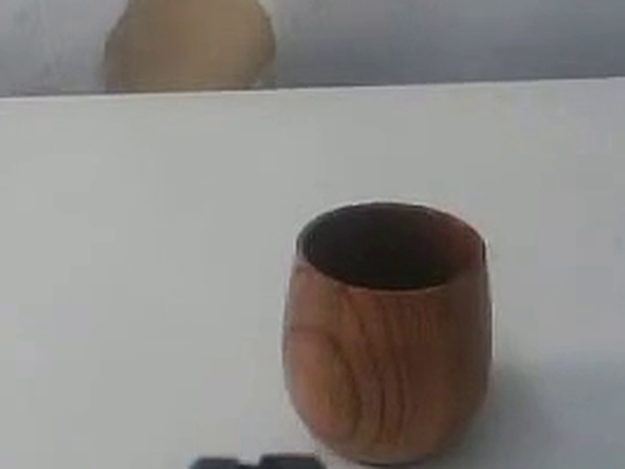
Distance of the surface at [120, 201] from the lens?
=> ~600 mm.
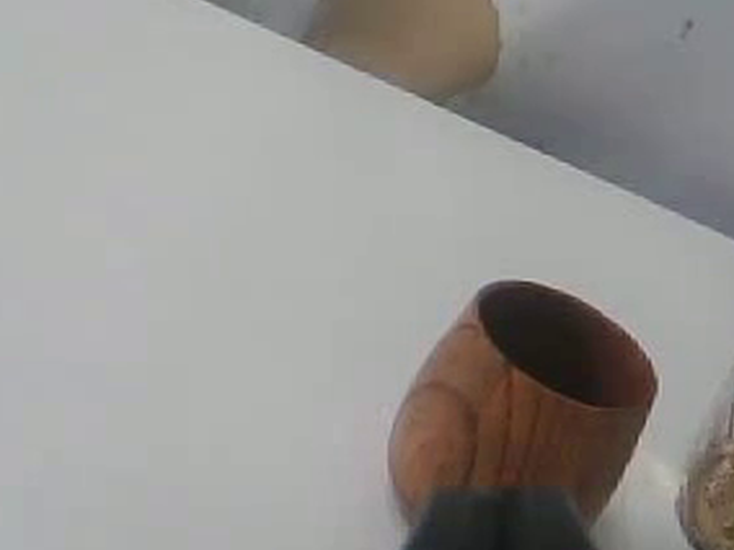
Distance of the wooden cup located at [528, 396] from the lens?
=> ~366 mm.
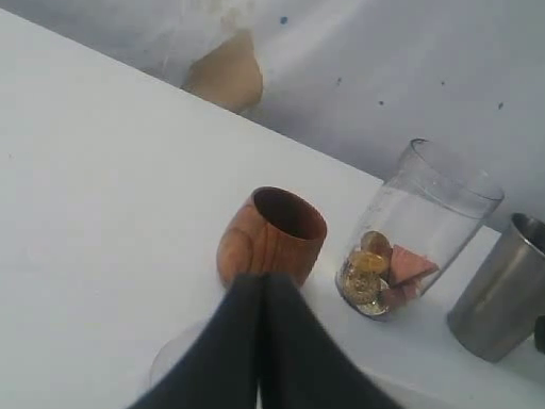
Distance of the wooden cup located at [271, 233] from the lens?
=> ~369 mm.
